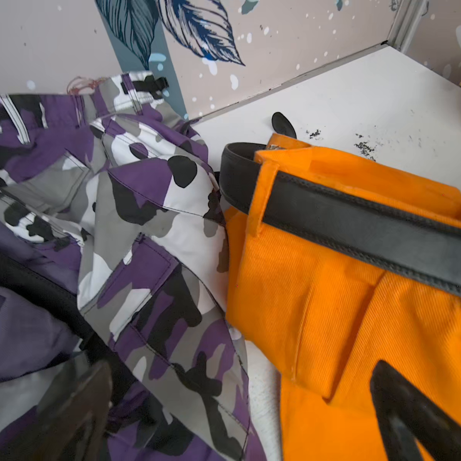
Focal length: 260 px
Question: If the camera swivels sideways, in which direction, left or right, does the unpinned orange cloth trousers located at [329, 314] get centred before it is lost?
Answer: right

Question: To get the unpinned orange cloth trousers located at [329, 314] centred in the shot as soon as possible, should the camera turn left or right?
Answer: right

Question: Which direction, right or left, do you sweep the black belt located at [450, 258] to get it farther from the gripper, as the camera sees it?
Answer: right

